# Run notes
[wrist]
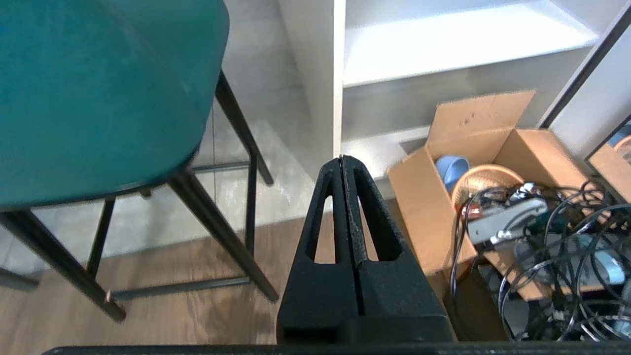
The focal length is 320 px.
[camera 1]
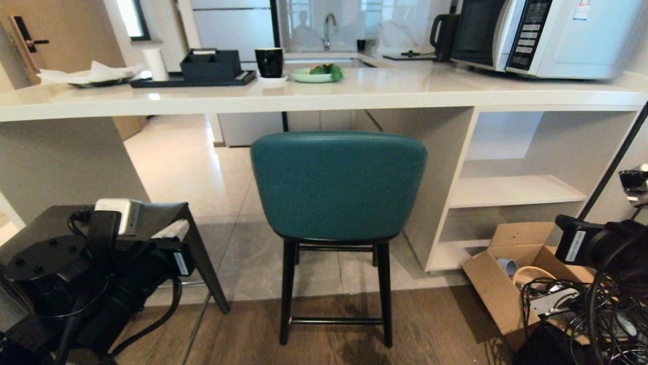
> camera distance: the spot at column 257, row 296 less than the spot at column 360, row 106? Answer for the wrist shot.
yes
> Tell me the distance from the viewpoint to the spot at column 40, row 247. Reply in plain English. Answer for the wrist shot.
The depth of the spot at column 40, row 247 is 548 millimeters.
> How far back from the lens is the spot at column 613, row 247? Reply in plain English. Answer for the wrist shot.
From the lens, the spot at column 613, row 247 is about 547 millimeters away.
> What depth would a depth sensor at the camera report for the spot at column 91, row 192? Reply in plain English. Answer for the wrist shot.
The spot at column 91, row 192 sits 349 millimeters from the camera.
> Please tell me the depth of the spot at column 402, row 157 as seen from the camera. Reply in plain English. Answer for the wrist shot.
From where the picture was taken, the spot at column 402, row 157 is about 932 millimeters away.
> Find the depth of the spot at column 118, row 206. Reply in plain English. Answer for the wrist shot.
Looking through the camera, the spot at column 118, row 206 is about 1014 millimeters away.
